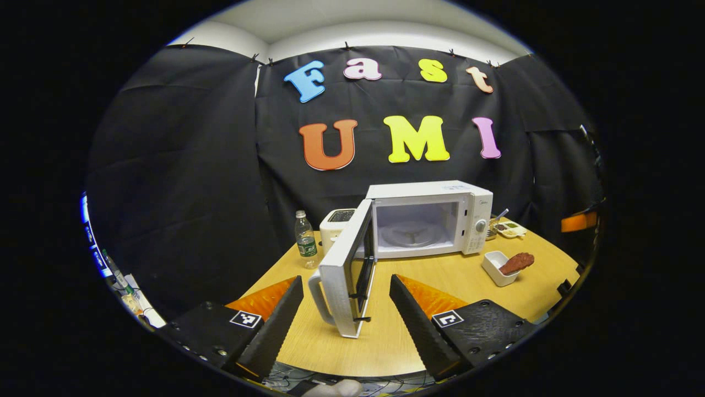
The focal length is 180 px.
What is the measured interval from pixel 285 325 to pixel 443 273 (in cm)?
48.2

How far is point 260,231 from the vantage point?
33.79 inches

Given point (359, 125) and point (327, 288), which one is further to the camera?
point (359, 125)

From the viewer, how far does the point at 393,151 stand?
2.791 ft

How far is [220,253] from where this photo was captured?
645 millimetres

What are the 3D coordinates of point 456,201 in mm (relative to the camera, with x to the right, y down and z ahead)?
(310, 2, 449)

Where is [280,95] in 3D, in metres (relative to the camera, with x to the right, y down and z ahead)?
(-0.412, -0.701, 0.793)

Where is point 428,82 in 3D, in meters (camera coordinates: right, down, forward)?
(0.458, -0.791, 0.742)

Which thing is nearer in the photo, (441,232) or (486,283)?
(486,283)

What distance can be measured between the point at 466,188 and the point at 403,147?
1.491 ft

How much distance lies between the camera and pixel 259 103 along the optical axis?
779 millimetres

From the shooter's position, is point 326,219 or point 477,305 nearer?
point 477,305

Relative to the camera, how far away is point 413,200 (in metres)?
0.46

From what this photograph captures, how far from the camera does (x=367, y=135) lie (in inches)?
33.18

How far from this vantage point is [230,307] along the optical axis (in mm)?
72

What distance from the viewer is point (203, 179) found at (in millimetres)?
579

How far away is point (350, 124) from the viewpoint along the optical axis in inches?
32.83

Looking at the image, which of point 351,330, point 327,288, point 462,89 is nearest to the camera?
point 327,288

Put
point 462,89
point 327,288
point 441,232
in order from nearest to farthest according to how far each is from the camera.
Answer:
point 327,288, point 441,232, point 462,89

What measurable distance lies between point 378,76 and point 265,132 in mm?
736

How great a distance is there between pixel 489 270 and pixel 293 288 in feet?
1.69

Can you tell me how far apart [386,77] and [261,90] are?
2.440 ft

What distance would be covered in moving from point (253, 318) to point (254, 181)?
2.956 feet
